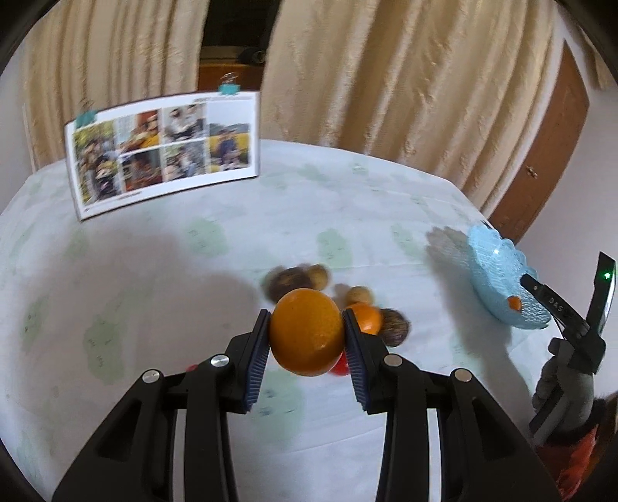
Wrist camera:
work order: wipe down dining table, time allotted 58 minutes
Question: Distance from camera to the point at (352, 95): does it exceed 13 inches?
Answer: yes

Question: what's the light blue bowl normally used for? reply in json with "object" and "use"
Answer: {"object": "light blue bowl", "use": "holding food or small items"}

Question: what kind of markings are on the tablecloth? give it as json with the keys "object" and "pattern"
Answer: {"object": "tablecloth", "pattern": "faint green blotches on a pale background"}

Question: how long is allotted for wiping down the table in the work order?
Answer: the work order allots 58 minutes for it.

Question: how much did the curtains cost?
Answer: i can't tell what the curtains cost just from a photo.

